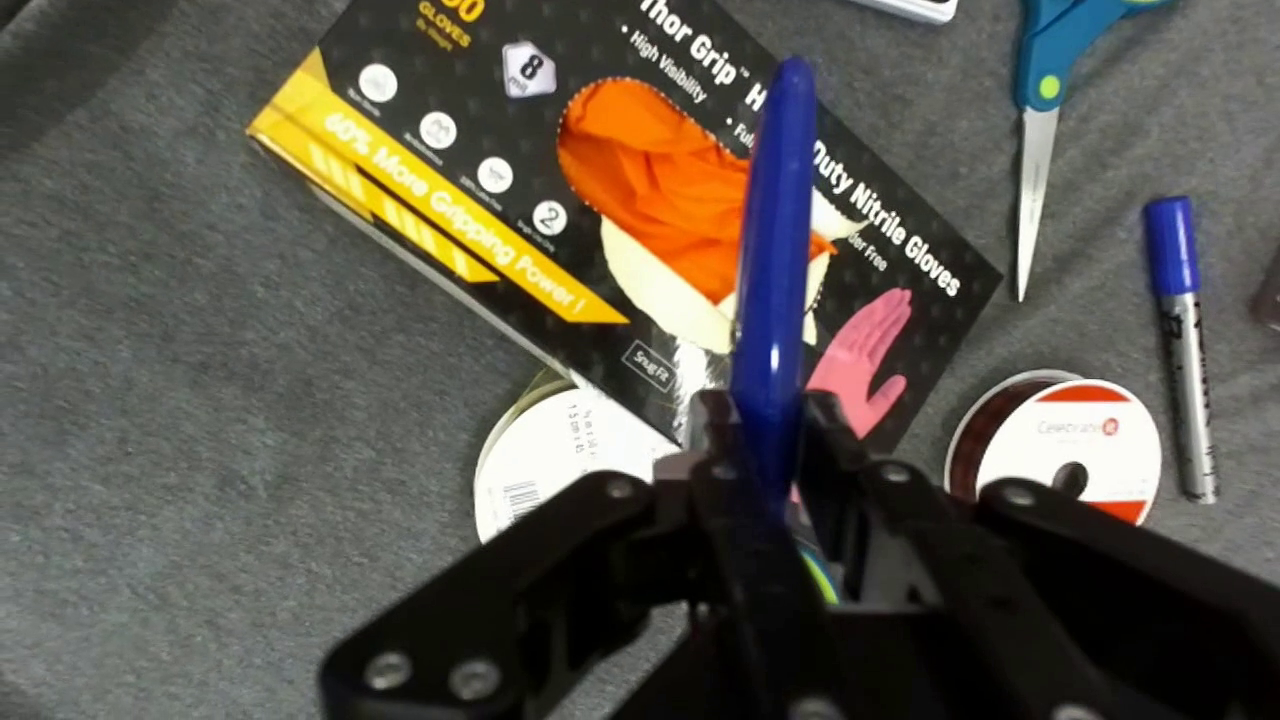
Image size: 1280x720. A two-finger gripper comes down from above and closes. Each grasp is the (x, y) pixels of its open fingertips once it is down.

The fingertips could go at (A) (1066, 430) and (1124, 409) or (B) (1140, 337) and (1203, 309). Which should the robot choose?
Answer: B

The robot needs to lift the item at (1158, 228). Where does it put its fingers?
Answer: [[1140, 387], [1215, 356]]

